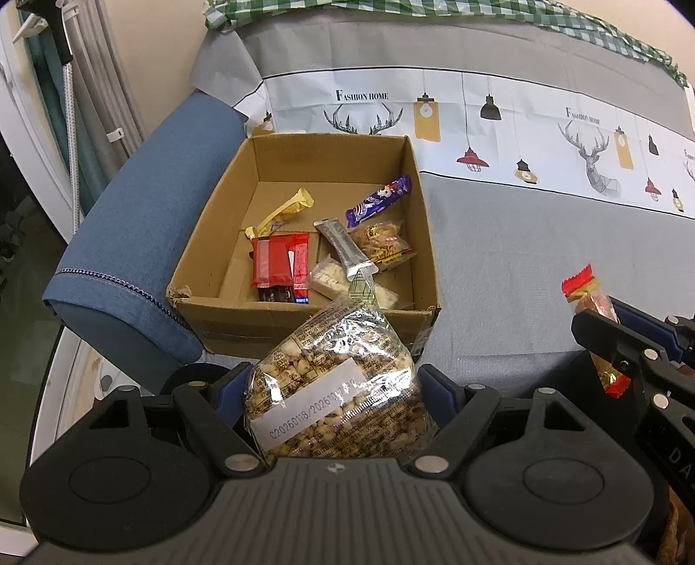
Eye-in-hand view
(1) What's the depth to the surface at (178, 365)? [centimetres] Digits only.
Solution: 37.6
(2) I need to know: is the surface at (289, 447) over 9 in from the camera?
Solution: No.
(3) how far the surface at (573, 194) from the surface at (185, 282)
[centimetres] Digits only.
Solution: 80.6
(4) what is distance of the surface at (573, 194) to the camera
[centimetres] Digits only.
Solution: 59.5
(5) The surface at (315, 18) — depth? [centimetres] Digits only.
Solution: 54.4
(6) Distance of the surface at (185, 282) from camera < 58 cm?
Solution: Yes.
